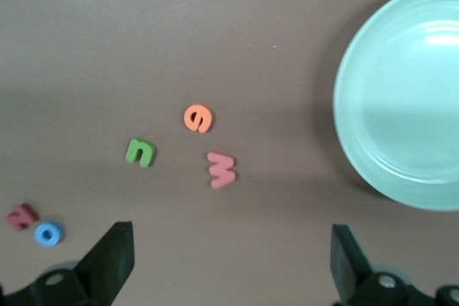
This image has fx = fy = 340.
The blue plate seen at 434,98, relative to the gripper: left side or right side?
Confirmed: right.
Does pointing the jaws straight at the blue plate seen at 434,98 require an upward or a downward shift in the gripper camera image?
Go up to aim at the blue plate seen at 434,98.
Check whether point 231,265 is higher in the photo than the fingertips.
No.
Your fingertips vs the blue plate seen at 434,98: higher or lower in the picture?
The fingertips are lower in the picture.
